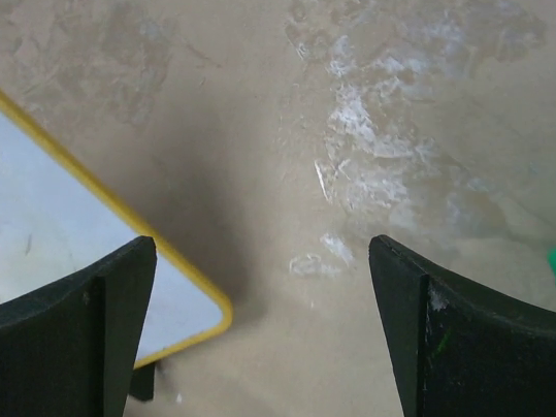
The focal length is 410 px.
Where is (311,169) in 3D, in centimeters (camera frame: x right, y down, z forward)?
(1.9, -2.2, 23.1)

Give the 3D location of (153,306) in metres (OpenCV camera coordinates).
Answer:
(-0.074, 0.058, 0.239)

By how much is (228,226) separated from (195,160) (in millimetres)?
50

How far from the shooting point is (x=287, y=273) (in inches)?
9.63

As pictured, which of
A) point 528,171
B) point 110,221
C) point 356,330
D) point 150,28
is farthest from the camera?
point 150,28

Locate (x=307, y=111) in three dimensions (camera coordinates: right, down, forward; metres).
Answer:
(0.017, -0.054, 0.229)

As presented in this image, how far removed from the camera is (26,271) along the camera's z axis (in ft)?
0.77

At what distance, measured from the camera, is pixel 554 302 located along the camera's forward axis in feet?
0.60

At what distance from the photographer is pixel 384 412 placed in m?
0.22

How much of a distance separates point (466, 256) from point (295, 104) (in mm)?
120

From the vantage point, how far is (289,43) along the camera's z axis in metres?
0.23

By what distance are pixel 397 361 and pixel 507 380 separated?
0.06m

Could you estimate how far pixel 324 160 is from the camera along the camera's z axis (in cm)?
22.7

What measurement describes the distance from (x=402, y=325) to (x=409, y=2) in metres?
0.16

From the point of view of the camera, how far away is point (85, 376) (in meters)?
0.09

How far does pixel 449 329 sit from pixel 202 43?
0.762 feet

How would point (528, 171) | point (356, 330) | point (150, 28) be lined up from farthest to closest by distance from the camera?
point (150, 28), point (356, 330), point (528, 171)

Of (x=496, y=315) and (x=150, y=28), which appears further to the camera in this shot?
(x=150, y=28)

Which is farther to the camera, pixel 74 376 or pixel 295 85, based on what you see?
pixel 295 85

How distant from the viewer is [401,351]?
0.388 feet

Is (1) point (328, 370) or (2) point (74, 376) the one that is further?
(1) point (328, 370)

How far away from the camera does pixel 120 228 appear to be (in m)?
0.20

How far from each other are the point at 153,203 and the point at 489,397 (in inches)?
10.08
